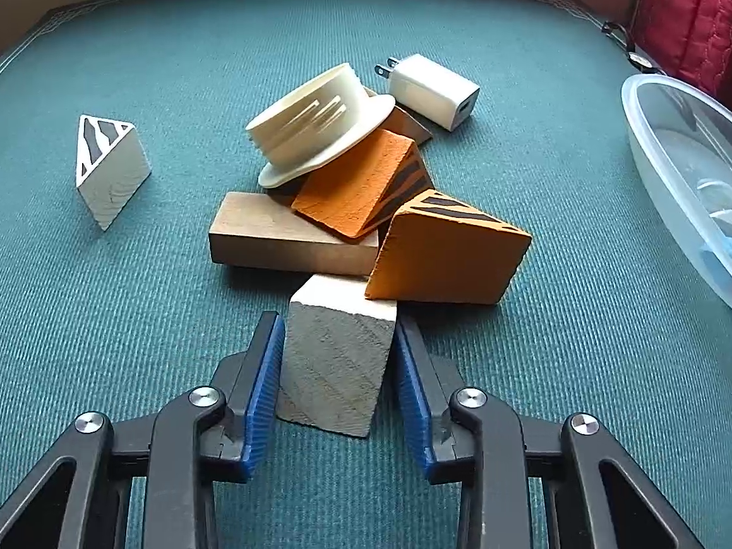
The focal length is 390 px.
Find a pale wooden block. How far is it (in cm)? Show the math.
Location: (339, 334)
Endpoints: (285, 341), (386, 363)
Size in the image = √((386 - 285)² + (363 - 341)²) = 103 px
True size ≈ 3.0 cm
Distance from the camera = focal length × true size / size in the image = 390 × 3.0 / 103 = 11.4 cm
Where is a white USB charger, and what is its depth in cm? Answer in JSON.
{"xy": [423, 86], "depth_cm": 19.1}
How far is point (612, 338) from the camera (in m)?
0.123
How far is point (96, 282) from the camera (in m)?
0.138
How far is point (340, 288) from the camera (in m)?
0.121
